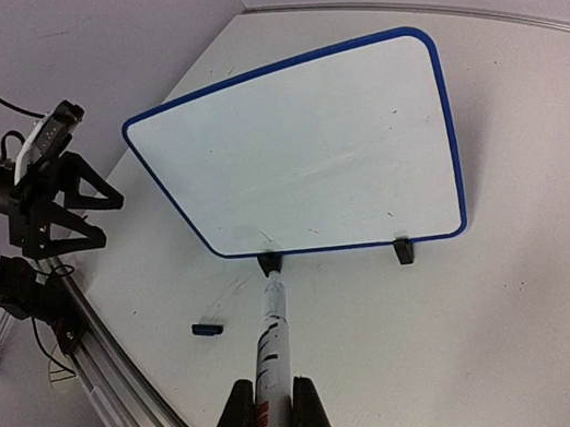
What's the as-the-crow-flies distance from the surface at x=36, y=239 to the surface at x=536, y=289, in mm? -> Roughly 476 millimeters.
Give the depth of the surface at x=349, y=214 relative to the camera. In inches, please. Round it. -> Roughly 14 inches.
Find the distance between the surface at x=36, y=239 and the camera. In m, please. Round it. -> Roughly 0.31 meters.
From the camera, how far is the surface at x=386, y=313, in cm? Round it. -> Roughly 36 centimeters.
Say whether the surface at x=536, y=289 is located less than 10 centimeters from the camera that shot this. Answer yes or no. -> No.
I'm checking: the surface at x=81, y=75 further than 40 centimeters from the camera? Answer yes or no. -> Yes.
